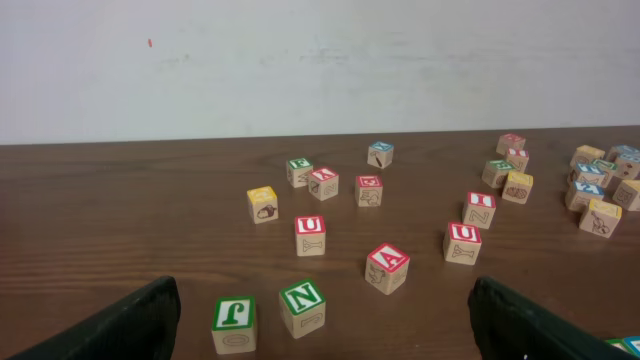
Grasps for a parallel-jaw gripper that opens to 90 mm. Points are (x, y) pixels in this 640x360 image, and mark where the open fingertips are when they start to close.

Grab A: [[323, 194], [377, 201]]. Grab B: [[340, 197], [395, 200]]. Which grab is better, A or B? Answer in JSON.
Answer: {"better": "B", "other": "finger_hits_object"}

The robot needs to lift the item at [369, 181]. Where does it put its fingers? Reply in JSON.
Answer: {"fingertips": [[341, 192], [395, 200]]}

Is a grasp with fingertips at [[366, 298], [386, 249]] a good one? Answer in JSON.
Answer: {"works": true}

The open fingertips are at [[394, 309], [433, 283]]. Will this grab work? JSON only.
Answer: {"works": false, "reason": "misses"}

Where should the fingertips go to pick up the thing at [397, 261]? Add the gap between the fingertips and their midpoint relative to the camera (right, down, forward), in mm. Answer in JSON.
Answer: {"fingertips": [[365, 289], [410, 267]], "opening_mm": 57, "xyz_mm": [64, 94, 314]}

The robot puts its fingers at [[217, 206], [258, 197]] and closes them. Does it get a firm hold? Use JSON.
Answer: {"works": false, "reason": "misses"}

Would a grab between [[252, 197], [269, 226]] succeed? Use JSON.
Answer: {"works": true}

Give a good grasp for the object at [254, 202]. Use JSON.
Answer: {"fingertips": [[241, 215], [283, 205]]}

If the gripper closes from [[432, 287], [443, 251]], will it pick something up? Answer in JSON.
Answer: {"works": false, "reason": "finger_hits_object"}

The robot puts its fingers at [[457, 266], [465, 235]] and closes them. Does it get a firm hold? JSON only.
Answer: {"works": true}

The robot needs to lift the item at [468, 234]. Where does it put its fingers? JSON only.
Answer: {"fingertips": [[432, 245], [484, 253]]}

